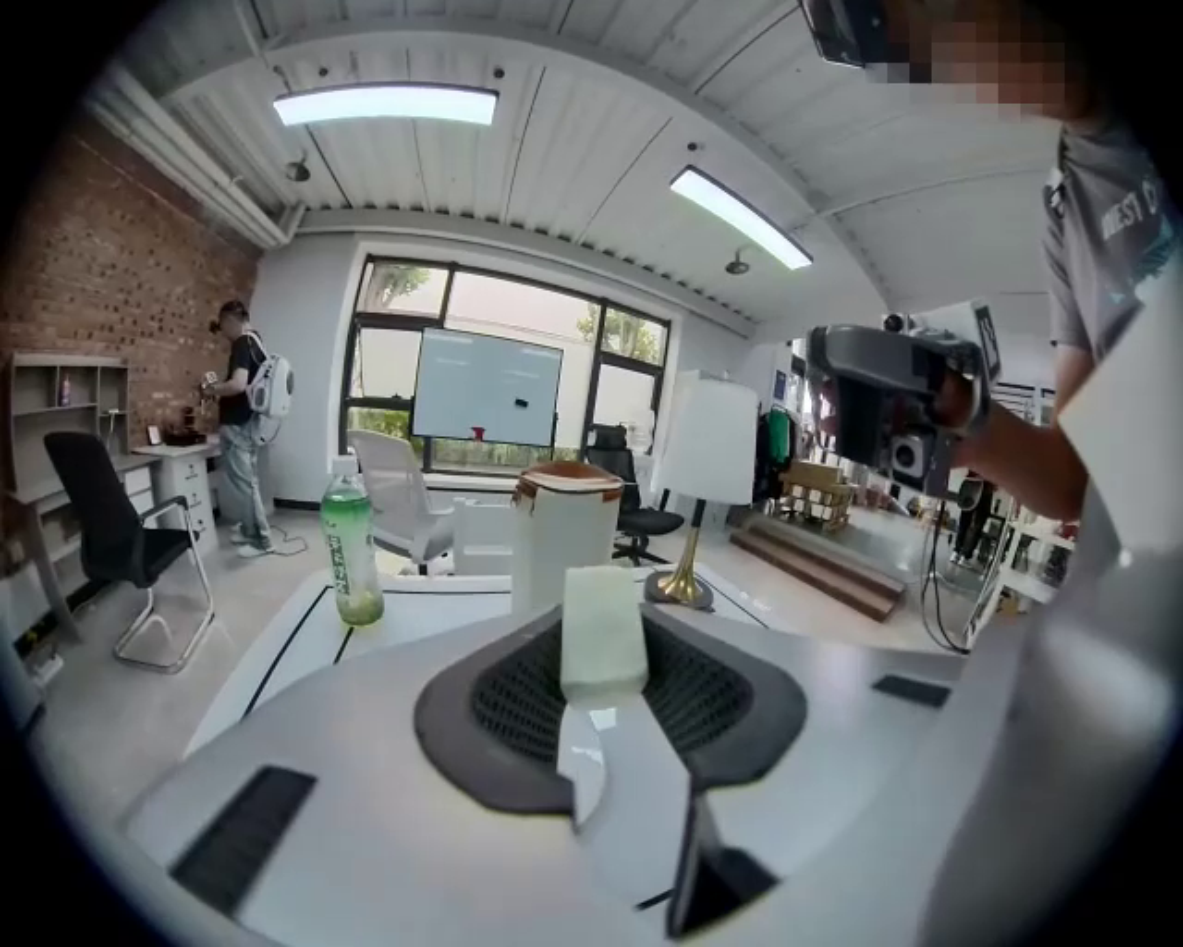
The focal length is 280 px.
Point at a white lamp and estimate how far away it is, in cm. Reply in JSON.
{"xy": [708, 459], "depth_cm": 38.2}
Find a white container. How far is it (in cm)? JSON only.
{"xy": [564, 502], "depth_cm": 29.0}
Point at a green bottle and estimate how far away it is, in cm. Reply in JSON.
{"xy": [346, 511], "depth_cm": 25.3}
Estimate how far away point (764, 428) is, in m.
3.48
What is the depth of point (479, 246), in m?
2.13
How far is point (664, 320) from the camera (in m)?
3.33
